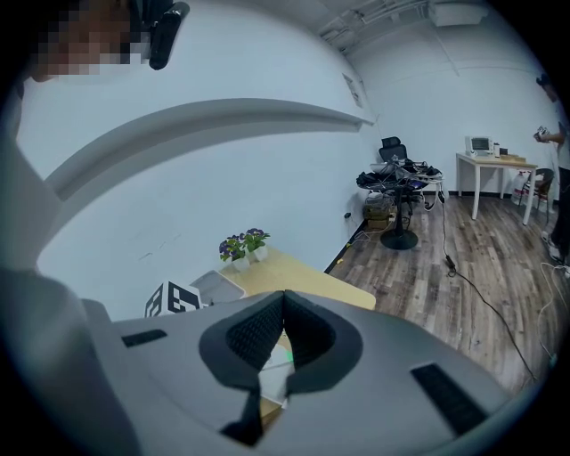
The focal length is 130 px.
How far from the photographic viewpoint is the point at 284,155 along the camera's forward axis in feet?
2.761

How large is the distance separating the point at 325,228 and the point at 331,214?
6.28 inches

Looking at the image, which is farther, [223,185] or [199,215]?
[223,185]

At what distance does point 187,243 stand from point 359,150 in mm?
2131

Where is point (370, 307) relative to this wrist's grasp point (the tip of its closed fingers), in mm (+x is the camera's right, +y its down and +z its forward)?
(202, 138, 145)

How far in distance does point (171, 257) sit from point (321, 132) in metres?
1.440

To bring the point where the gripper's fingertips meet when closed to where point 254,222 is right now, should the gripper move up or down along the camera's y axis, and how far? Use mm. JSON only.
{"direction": "up", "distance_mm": 67}

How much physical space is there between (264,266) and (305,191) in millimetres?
662

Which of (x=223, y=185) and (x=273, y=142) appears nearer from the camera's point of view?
(x=223, y=185)

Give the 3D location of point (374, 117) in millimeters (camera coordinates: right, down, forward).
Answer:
(1600, -1933, 1763)

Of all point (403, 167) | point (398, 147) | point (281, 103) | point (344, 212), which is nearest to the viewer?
point (281, 103)

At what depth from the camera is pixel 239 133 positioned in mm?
641

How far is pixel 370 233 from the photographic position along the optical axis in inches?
61.00

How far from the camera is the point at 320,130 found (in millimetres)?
1061

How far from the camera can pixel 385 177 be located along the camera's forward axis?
1.040m

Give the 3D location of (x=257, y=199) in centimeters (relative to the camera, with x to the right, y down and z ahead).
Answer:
(-15.7, -14.2, 75.4)

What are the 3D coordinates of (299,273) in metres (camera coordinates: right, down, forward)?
(0.049, 0.167, 0.441)

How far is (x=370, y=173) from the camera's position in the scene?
1.166 m

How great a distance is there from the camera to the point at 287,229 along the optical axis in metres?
0.904

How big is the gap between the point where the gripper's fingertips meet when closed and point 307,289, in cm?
30.5

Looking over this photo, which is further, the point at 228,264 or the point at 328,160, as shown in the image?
the point at 328,160

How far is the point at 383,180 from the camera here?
105.2cm

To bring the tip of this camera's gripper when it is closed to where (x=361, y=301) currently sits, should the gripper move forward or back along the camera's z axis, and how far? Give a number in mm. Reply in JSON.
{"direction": "forward", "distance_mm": 169}

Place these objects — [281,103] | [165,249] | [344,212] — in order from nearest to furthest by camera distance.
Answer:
1. [165,249]
2. [281,103]
3. [344,212]

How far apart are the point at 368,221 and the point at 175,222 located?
6.530 ft

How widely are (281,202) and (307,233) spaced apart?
0.339 metres

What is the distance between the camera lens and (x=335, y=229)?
1286 millimetres
